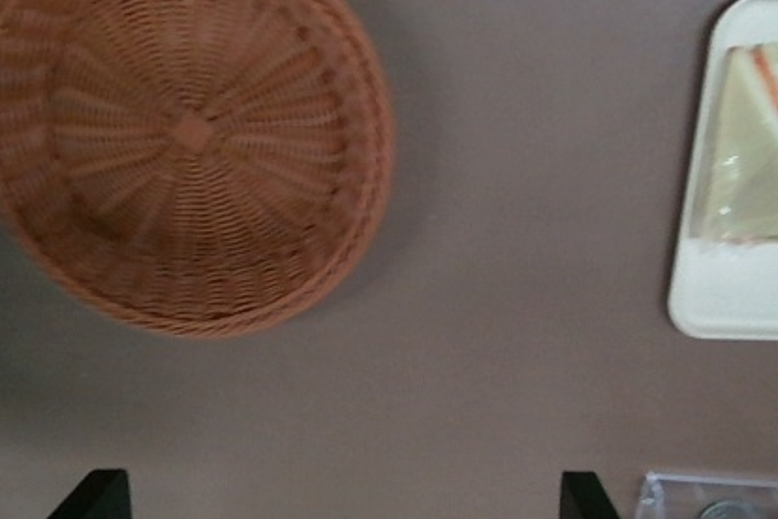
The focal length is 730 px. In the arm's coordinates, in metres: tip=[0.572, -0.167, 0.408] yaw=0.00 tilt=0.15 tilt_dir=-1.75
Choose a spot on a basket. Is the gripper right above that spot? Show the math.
Basket: pixel (181, 111)
Where the gripper would land: (400, 150)
Offset right in the image ≈ -0.158 m
Offset up in the image ≈ 0.032 m
Image right, in the arm's axes = (cos(yaw), sin(yaw)) = (cos(0.00), sin(0.00)) = (1.000, 0.000)
Image up, in the arm's axes = (-sin(yaw), cos(yaw)) = (0.000, 1.000)
Move = offset right * image right + offset up * image up = -0.158 * (1.000, 0.000) + 0.032 * (0.000, 1.000) = (-0.158, 0.032) m
Target = tip + move = (0.572, -0.167) + (-0.158, 0.032) = (0.414, -0.135) m
Distance to move = sqrt((-0.158)^2 + 0.032^2) = 0.161 m
Lined up (within 0.02 m)? 0.161 >= 0.02, so no
